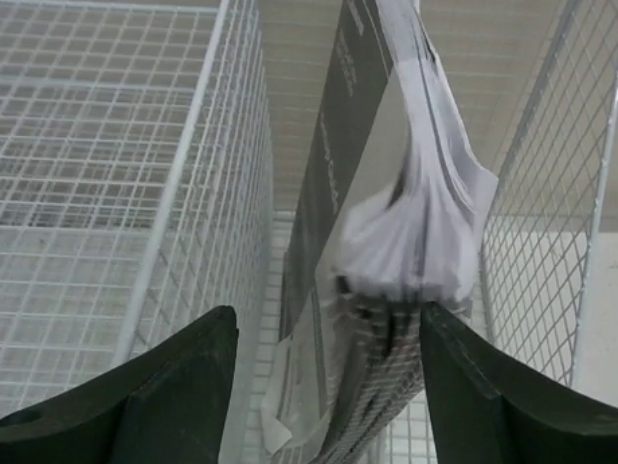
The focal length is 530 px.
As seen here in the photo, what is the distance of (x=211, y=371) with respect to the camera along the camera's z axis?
122mm

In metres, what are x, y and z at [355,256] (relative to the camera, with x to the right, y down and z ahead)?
(0.013, 0.007, 0.147)

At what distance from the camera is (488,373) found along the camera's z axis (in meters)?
0.090

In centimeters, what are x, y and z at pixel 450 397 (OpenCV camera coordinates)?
(2.9, 3.3, 10.4)

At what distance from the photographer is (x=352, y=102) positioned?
23.6 cm

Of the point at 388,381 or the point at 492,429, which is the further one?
the point at 388,381

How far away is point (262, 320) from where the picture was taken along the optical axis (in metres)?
0.410

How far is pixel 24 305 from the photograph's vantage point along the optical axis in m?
0.421

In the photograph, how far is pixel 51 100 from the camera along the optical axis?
1.230ft

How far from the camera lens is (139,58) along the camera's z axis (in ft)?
1.143

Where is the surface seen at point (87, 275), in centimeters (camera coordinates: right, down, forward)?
(-17.8, 3.5, 44.1)

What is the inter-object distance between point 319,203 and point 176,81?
0.462 ft

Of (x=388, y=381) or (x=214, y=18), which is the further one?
(x=214, y=18)

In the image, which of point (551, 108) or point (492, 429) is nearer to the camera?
point (492, 429)

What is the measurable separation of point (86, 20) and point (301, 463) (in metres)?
0.291

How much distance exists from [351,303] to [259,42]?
0.724ft

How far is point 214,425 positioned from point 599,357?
369 mm

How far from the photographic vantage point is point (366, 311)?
5.99 inches

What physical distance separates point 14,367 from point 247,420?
173mm

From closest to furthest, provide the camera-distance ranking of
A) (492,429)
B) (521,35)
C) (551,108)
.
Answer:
(492,429) → (521,35) → (551,108)

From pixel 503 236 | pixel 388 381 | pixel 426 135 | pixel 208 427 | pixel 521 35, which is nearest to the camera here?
pixel 208 427

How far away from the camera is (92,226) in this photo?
462 millimetres
